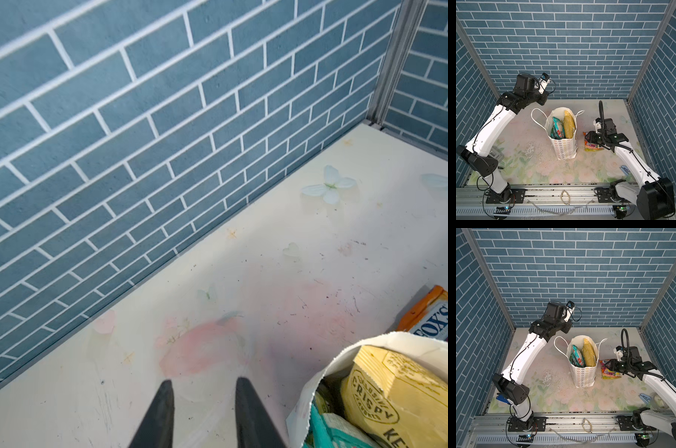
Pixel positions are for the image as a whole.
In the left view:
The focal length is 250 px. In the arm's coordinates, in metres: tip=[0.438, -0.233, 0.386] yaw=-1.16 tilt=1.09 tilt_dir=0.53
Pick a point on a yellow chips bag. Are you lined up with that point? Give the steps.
Yellow chips bag: pixel (405, 391)
Where the gripper would land, going straight down: (251, 423)
Offset right in the picture ≈ 0.128 m
Offset up in the picture ≈ 0.011 m
Picture right, in the arm's axes = (cos(yaw), sin(yaw)) = (cos(-1.16), sin(-1.16)) = (0.399, -0.917)
Picture up, in the arm's axes = (-sin(yaw), cos(yaw)) = (0.917, 0.399)
Move = offset right × picture right + offset up × picture up = 0.128 × (0.399, -0.917) + 0.011 × (0.917, 0.399) = (0.061, -0.113) m
Target = tip + move = (0.438, -0.233) + (0.061, -0.113) = (0.499, -0.346) m
Length of the move = √(0.061² + (-0.113)²) = 0.128 m
Lined up (within 0.02 m)? 0.128 ≥ 0.02, so no
